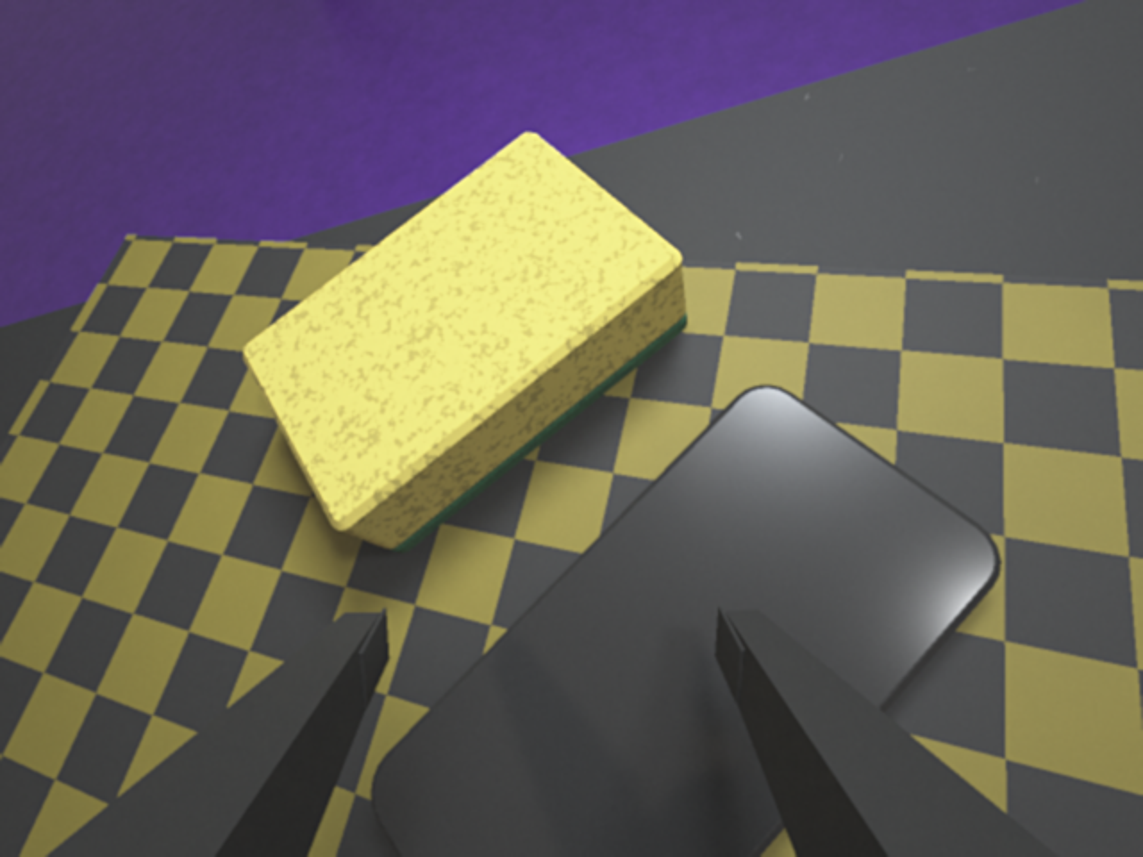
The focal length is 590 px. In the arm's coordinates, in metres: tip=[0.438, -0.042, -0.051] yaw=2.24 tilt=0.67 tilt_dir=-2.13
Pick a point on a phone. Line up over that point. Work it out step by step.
Phone: at (636, 668)
Spot straight below the gripper: (586, 640)
Gap right in the image ≈ 0.012 m
Gap up in the image ≈ -0.007 m
Image right, in the arm's axes = (cos(yaw), sin(yaw)) = (cos(2.24), sin(2.24)) = (-0.620, 0.784)
Image up, in the arm's axes = (-sin(yaw), cos(yaw)) = (-0.784, -0.620)
Move = gap right · image right + gap up · image up = 0.012 · (-0.620, 0.784) + (-0.007) · (-0.784, -0.620) = (-0.002, 0.014) m
Target = tip + move = (0.438, -0.042) + (-0.002, 0.014) = (0.436, -0.028) m
Distance to move = √((-0.002)² + 0.014²) = 0.014 m
Lined up before moving (within 0.02 m)? 0.014 < 0.02, so yes
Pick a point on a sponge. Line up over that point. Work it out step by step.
Sponge: at (465, 341)
Spot straight below the gripper: (586, 640)
Gap right in the image ≈ -0.026 m
Gap up in the image ≈ 0.074 m
Image right, in the arm's axes = (cos(yaw), sin(yaw)) = (cos(2.24), sin(2.24)) = (-0.620, 0.784)
Image up, in the arm's axes = (-sin(yaw), cos(yaw)) = (-0.784, -0.620)
Move = gap right · image right + gap up · image up = -0.026 · (-0.620, 0.784) + 0.074 · (-0.784, -0.620) = (-0.042, -0.066) m
Target = tip + move = (0.438, -0.042) + (-0.042, -0.066) = (0.396, -0.108) m
Distance to move = √((-0.042)² + (-0.066)²) = 0.078 m
Lined up before moving (within 0.02 m)? 0.078 ≥ 0.02, so no
